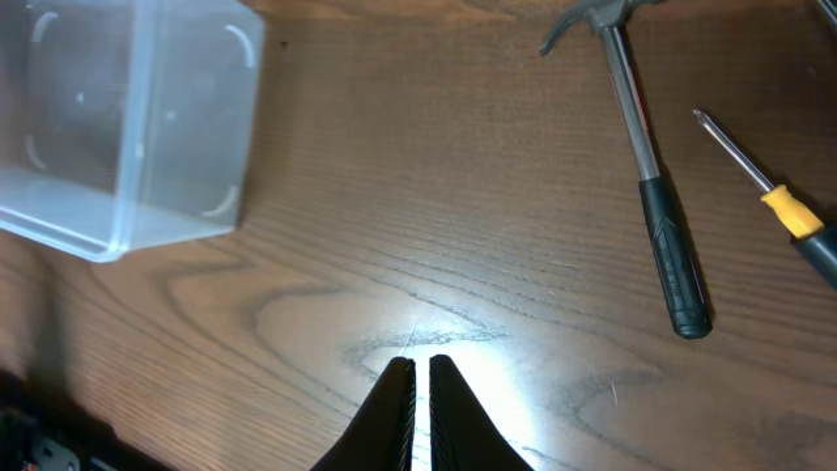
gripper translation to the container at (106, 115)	275 mm left, 12 mm up and 307 mm forward
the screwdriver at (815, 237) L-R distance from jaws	175 mm right
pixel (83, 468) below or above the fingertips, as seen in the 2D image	below
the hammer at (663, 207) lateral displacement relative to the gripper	123 mm right
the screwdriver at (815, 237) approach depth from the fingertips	97 mm
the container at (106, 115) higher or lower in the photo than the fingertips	higher
